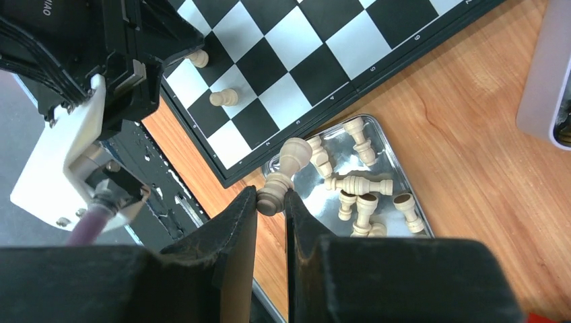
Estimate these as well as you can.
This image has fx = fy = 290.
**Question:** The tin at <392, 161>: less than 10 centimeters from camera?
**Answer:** no

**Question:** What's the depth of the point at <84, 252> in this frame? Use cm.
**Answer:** 3.3 centimeters

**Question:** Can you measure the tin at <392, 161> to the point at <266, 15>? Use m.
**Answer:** 0.159 meters

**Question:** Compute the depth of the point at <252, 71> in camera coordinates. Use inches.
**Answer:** 9.8 inches

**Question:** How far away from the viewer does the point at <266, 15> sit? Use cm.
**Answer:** 23.2 centimeters

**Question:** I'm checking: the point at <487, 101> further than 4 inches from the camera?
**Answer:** yes

